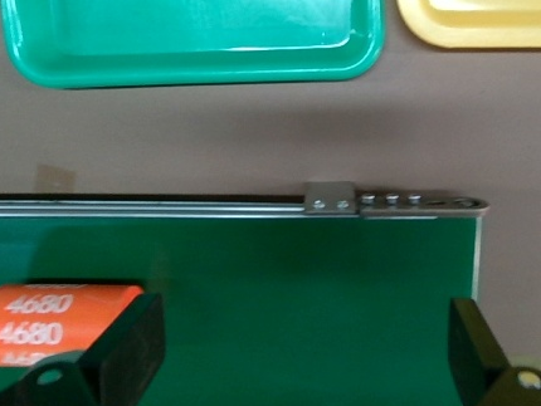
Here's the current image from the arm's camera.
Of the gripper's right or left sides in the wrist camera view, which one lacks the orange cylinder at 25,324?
right
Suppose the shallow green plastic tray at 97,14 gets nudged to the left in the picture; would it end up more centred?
no
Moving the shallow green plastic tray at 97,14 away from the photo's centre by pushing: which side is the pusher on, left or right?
right
